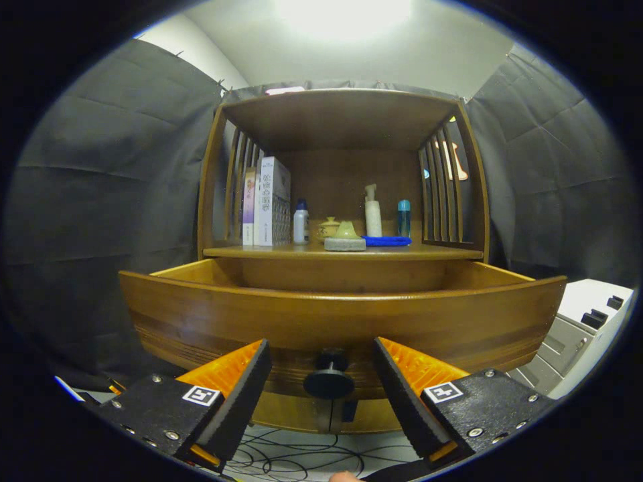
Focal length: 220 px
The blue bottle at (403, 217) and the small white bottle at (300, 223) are 28.6 cm apart.
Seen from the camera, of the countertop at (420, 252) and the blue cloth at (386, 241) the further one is the blue cloth.
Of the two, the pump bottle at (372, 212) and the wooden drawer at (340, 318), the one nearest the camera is the wooden drawer.
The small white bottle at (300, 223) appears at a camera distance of 56.6 cm.
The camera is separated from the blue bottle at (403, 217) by 58.4 cm.
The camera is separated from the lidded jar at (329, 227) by 57.3 cm.
